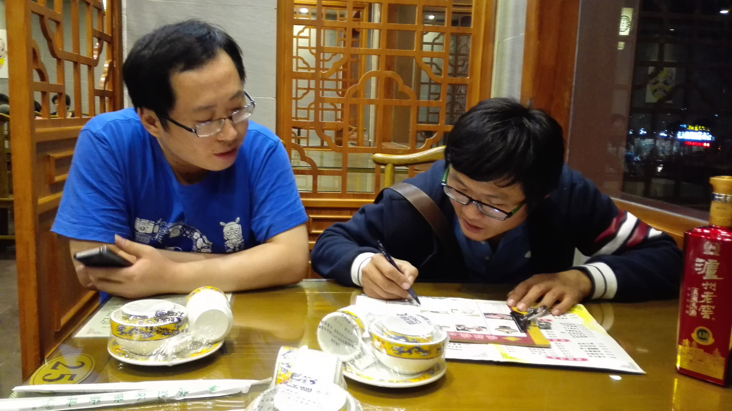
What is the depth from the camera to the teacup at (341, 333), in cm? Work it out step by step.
Edges: (341, 312), (341, 360)
True size across the view ≈ 6.7 cm
Size in the image = 360 − 312 = 48 px
Focal length ≈ 540 px
Distance = focal length × true size / size in the image = 540 × 6.7 / 48 = 75.4 cm
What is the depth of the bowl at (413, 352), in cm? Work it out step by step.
Edges: (369, 330), (448, 339)
True size across the view ≈ 10.4 cm
Size in the image = √((448 − 369)² + (339 − 330)²) = 80 px
Distance = focal length × true size / size in the image = 540 × 10.4 / 80 = 70.2 cm
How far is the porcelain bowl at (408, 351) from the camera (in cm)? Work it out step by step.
Edges: (371, 342), (448, 342)
True size across the view ≈ 10.0 cm
Size in the image = 448 − 371 = 77 px
Distance = focal length × true size / size in the image = 540 × 10.0 / 77 = 70.1 cm
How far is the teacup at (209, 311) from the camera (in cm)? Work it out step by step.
Edges: (209, 286), (209, 343)
True size across the view ≈ 8.5 cm
Size in the image = 343 − 286 = 57 px
Distance = focal length × true size / size in the image = 540 × 8.5 / 57 = 80.5 cm
